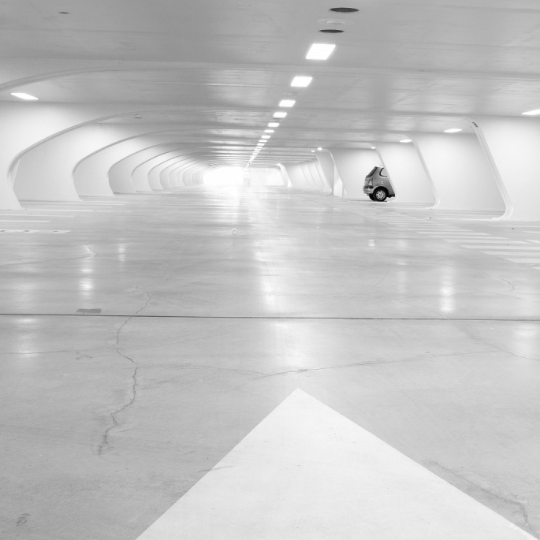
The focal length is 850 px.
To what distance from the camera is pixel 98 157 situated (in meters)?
46.4

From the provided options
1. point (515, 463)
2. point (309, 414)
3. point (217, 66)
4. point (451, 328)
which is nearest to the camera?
point (515, 463)

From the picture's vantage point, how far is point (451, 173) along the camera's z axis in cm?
4045

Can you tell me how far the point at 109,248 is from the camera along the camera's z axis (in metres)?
16.0

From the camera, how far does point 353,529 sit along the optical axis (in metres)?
3.61

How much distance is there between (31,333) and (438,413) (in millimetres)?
3948

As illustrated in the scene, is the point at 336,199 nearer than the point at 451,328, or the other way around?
the point at 451,328

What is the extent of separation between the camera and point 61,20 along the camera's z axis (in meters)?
14.9

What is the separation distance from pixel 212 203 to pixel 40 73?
20.2 meters

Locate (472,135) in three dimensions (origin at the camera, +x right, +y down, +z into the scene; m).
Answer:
(9.66, -6.39, 40.35)

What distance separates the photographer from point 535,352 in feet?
23.8

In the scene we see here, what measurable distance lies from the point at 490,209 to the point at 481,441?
3667 cm

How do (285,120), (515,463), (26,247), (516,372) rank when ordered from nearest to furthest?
1. (515,463)
2. (516,372)
3. (26,247)
4. (285,120)

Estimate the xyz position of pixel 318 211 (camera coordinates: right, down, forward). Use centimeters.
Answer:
(193, -230, 3355)

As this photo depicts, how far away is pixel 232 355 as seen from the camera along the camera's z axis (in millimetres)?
6962

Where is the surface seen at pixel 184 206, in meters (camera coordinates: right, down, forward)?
(-3.59, -2.64, 35.92)

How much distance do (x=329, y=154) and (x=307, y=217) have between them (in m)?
34.6

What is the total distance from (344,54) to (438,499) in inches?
595

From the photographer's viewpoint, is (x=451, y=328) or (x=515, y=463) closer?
(x=515, y=463)

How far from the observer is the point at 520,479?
13.9 feet

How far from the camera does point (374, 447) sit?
4687mm

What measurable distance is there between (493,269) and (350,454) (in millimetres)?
9994

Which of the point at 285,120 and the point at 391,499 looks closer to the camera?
the point at 391,499
